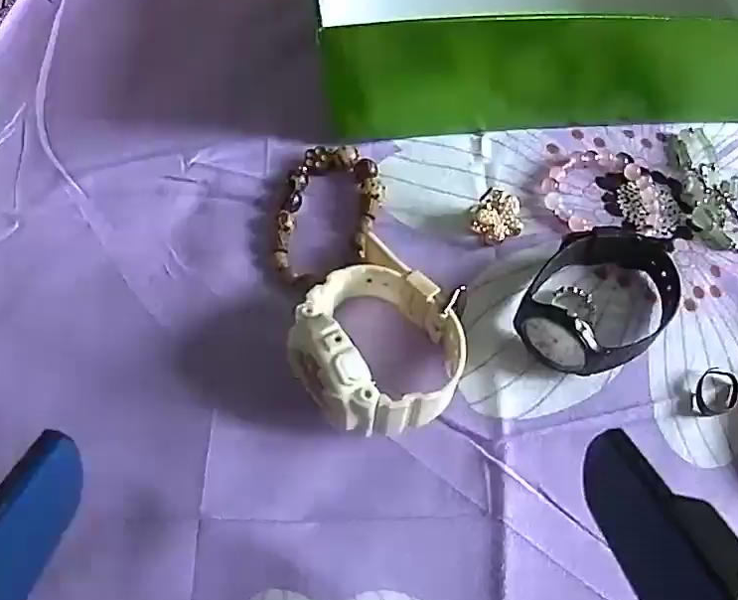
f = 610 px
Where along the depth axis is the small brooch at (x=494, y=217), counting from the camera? 25 centimeters
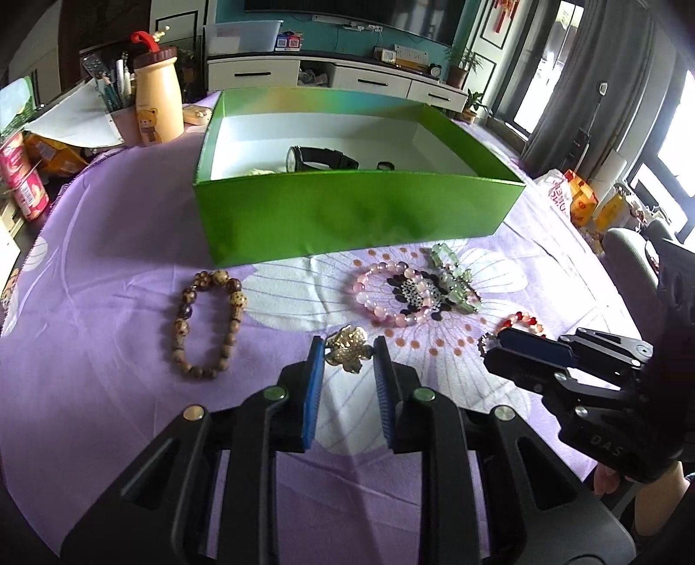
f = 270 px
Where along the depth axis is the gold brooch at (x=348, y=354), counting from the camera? 12 centimeters
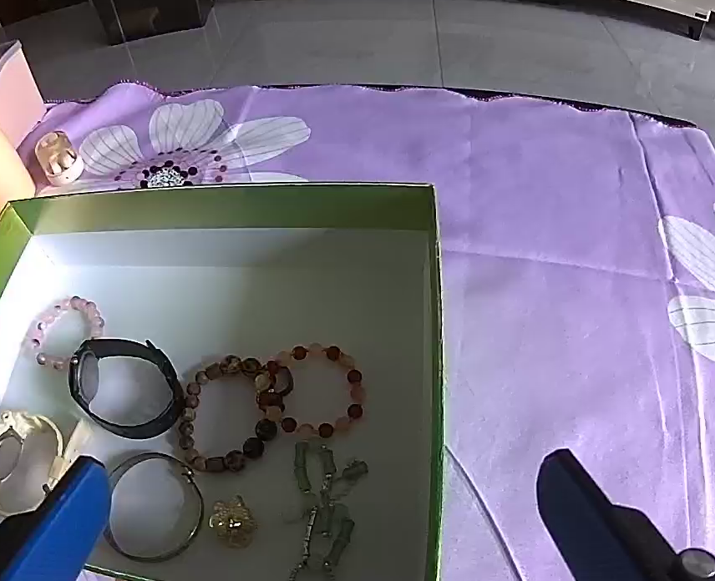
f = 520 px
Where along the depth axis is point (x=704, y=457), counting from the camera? 24 centimeters
